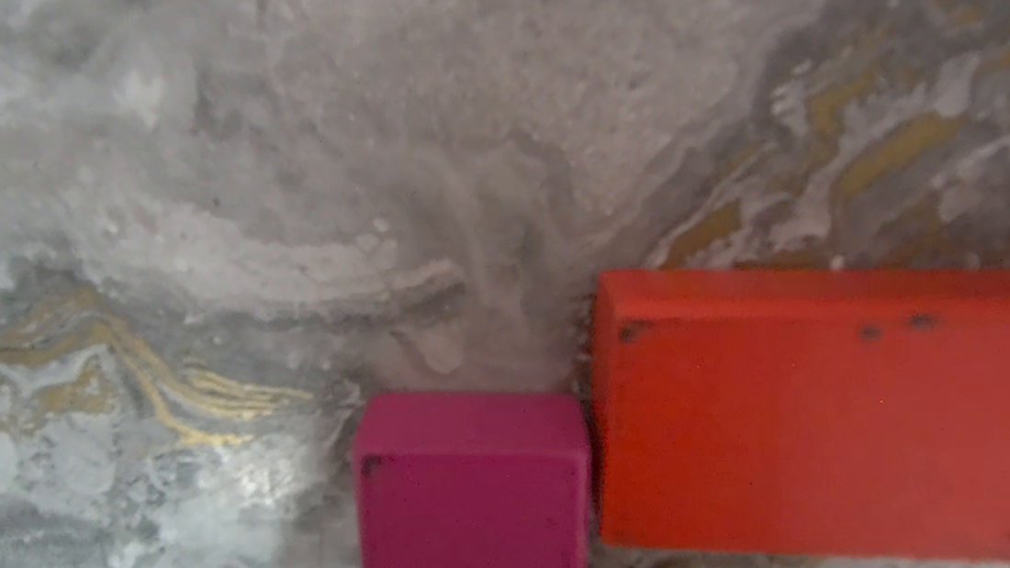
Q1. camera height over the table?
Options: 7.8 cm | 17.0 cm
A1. 7.8 cm

